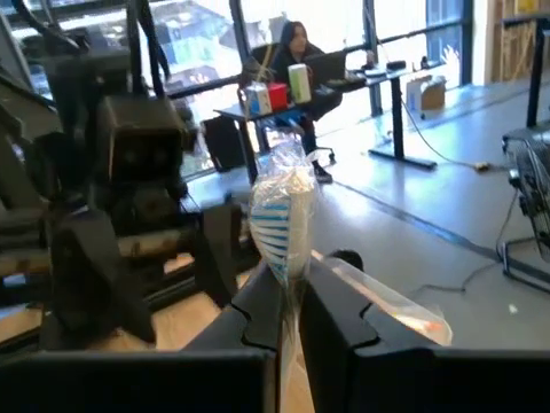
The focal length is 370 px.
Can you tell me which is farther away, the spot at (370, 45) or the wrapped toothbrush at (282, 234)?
The spot at (370, 45)
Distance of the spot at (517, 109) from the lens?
396.6 centimetres
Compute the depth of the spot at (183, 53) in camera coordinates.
338.1 centimetres
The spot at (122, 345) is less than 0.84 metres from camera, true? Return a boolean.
True
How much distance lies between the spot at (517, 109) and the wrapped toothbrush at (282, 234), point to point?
474.1 centimetres
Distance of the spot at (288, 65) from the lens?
256.8 centimetres
